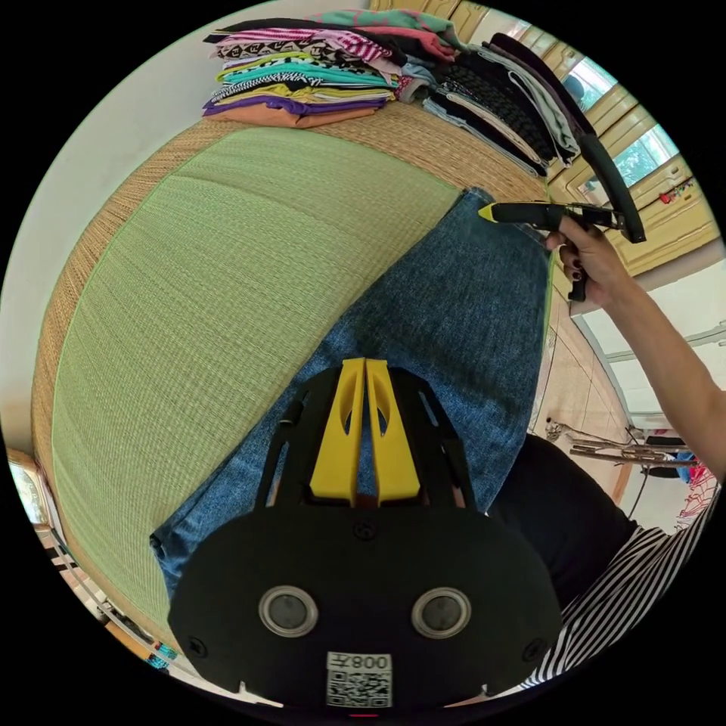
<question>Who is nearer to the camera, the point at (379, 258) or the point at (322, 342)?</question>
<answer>point at (322, 342)</answer>
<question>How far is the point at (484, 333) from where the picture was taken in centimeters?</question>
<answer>27.8</answer>
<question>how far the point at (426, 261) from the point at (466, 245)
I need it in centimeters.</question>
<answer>9.9</answer>
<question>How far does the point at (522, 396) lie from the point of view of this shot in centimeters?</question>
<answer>26.4</answer>
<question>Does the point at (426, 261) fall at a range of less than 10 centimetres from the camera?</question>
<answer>no</answer>
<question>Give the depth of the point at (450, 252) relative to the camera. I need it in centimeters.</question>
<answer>29.1</answer>
